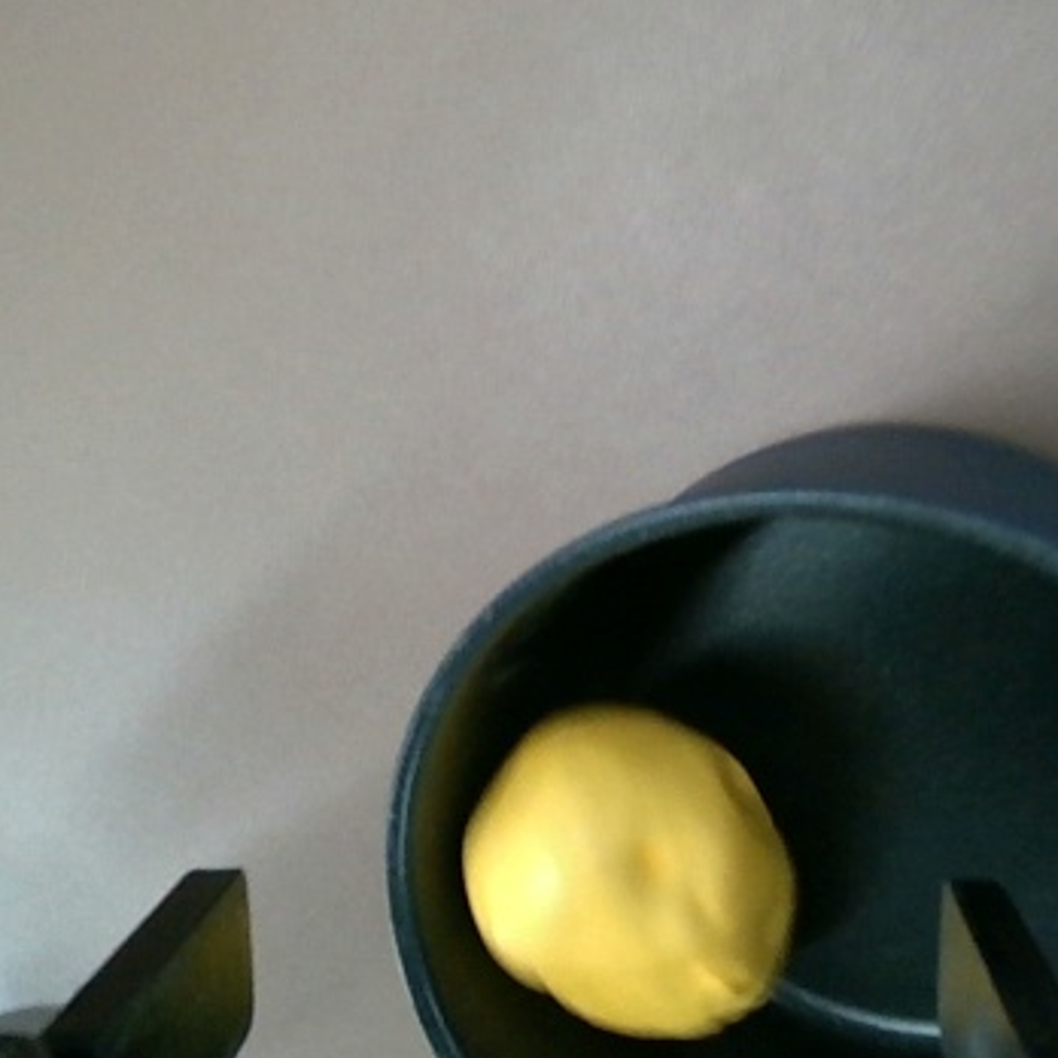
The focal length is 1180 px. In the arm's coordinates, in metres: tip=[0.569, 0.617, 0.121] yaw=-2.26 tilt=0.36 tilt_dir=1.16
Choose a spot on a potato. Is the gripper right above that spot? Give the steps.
Potato: pixel (627, 867)
Going straight down, the gripper lands at: (801, 632)
Gap right in the image: about -0.020 m
Gap up in the image: about -0.031 m
Image right, in the arm's axes = (cos(yaw), sin(yaw)) = (cos(-2.26), sin(-2.26)) = (-0.636, -0.772)
Image up, in the arm's axes = (-sin(yaw), cos(yaw)) = (0.772, -0.636)
Move = gap right * image right + gap up * image up = -0.020 * (-0.636, -0.772) + (-0.031) * (0.772, -0.636) = (-0.011, 0.035) m
New position = tip + move = (0.569, 0.617) + (-0.011, 0.035) = (0.558, 0.652) m
Distance to move = sqrt((-0.011)^2 + 0.035^2) = 0.037 m
Lined up (within 0.02 m)? 0.037 >= 0.02, so no
